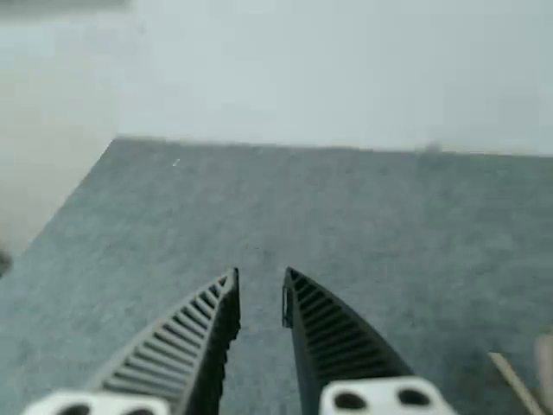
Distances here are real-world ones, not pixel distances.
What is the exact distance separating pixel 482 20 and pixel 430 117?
0.406 ft

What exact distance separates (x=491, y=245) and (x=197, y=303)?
0.38 meters

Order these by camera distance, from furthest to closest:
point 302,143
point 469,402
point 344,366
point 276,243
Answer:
1. point 302,143
2. point 276,243
3. point 469,402
4. point 344,366

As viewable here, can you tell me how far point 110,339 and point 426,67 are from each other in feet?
1.49

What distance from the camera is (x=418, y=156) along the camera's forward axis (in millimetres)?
505

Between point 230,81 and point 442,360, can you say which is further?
point 230,81

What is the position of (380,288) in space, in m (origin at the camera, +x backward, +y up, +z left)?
(-0.385, -0.078, -0.103)

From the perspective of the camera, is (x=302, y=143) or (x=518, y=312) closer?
(x=518, y=312)

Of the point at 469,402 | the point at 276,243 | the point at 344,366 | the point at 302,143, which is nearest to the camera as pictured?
the point at 344,366

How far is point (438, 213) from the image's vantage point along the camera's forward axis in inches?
17.14

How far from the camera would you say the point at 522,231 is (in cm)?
40.2

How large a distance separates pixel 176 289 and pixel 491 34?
0.43 metres

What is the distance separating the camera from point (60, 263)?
47.7 centimetres

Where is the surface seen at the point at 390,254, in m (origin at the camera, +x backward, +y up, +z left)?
(-0.409, -0.047, -0.121)

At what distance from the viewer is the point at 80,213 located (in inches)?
20.84

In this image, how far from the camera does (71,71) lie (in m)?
0.54

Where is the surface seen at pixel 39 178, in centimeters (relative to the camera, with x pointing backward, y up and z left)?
(-74.0, 5.8, 44.7)

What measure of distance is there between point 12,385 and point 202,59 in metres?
0.41

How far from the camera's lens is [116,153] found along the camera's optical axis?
60.2 centimetres

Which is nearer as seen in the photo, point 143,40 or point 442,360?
point 442,360

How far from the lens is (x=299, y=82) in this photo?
0.49 metres

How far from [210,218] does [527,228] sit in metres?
0.35

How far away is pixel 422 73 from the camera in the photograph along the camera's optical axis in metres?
0.46
